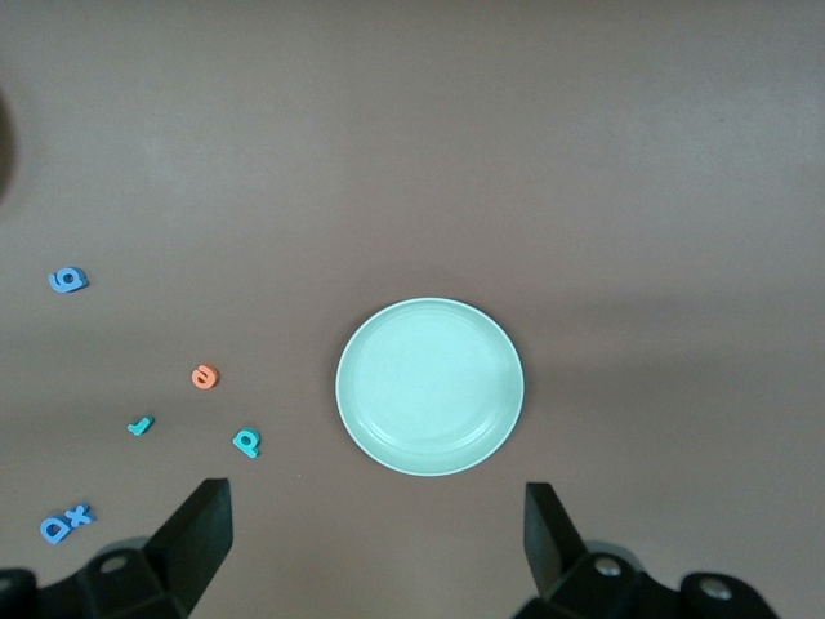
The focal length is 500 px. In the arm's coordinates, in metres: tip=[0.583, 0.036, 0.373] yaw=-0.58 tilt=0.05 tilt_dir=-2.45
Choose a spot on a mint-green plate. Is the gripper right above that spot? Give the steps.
Mint-green plate: pixel (431, 379)
Going straight down, the gripper lands at: (407, 310)
Gap right in the image ≈ 0.024 m
Gap up in the image ≈ -0.079 m
Image right, in the arm's axes = (cos(yaw), sin(yaw)) = (cos(-0.58), sin(-0.58)) = (0.836, -0.548)
Image up, in the arm's axes = (-sin(yaw), cos(yaw)) = (0.548, 0.836)
Move = gap right × image right + gap up × image up = 0.024 × (0.836, -0.548) + (-0.079) × (0.548, 0.836) = (-0.023, -0.079) m
New position = tip + move = (0.583, 0.036) + (-0.023, -0.079) = (0.560, -0.043) m
Distance to move = √((-0.023)² + (-0.079)²) = 0.082 m
Lined up (within 0.02 m)? 0.082 ≥ 0.02, so no
